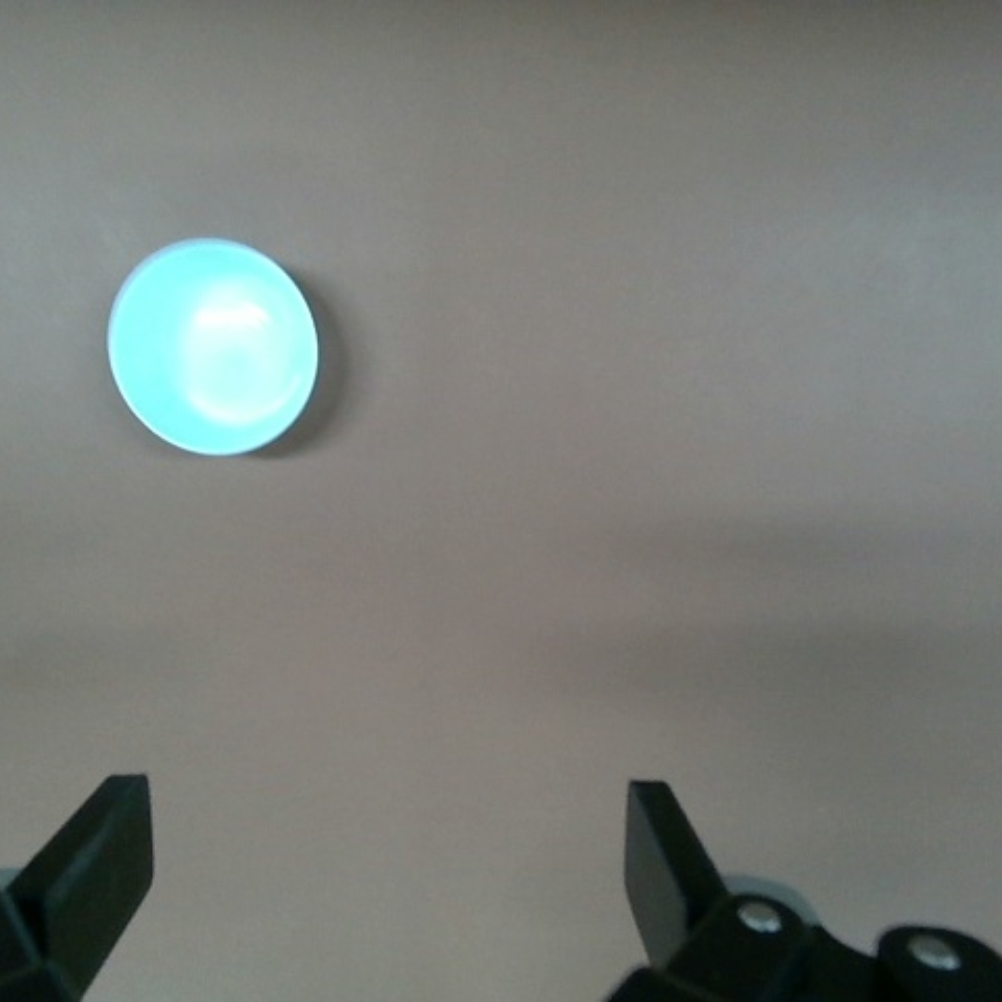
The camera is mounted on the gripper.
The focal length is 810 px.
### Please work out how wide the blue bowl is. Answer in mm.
119 mm.

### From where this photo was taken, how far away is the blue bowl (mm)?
496 mm.

